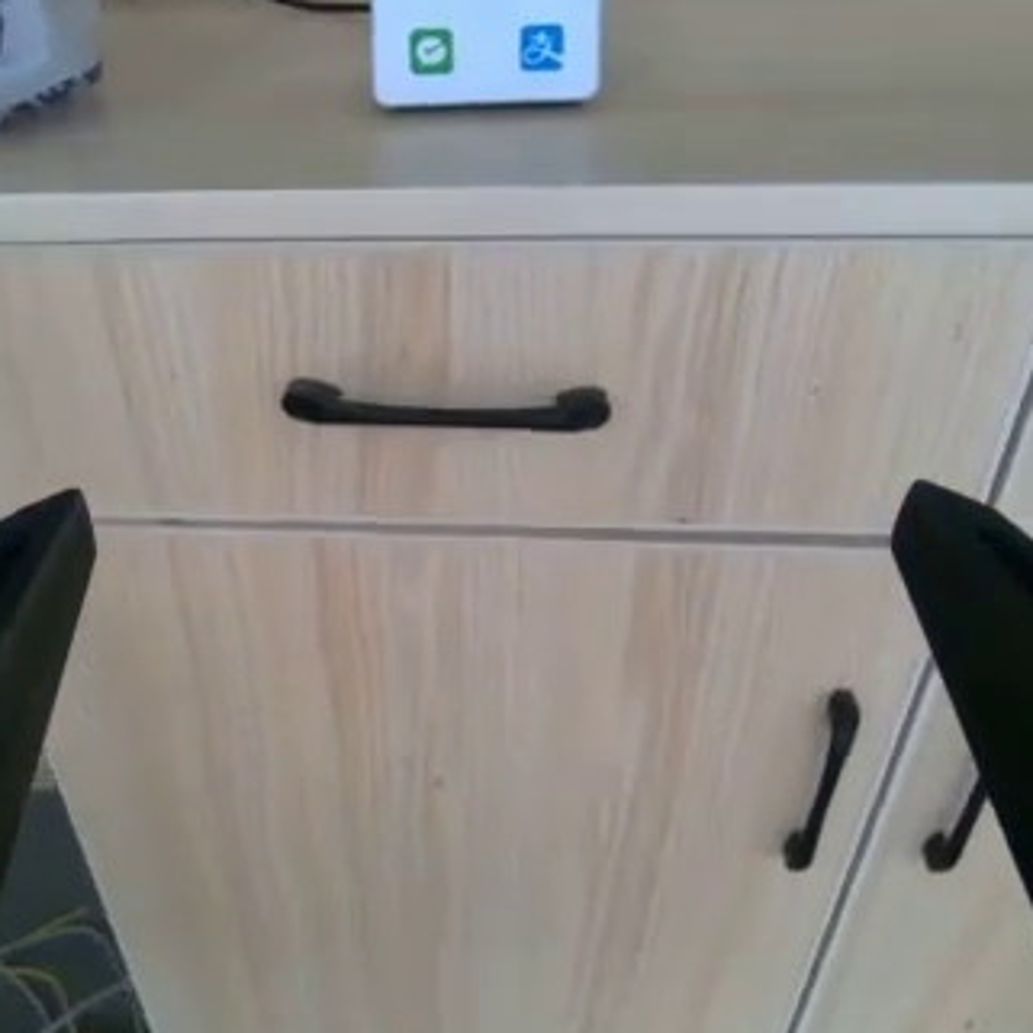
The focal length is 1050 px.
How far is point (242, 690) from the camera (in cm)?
50.5
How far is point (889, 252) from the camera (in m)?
0.347
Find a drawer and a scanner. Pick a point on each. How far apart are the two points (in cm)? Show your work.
Drawer: pixel (445, 403), depth ≈ 39.8 cm
Scanner: pixel (487, 59), depth ≈ 40.3 cm
Difference in the image plane ≈ 13.5 cm
Depth difference = 40.3 - 39.8 = 0.5 cm
Total distance = sqrt(difference in the image plane^2 + depth difference^2) = sqrt(13.5^2 + 0.5^2) = 13.5 cm
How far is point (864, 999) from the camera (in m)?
0.624
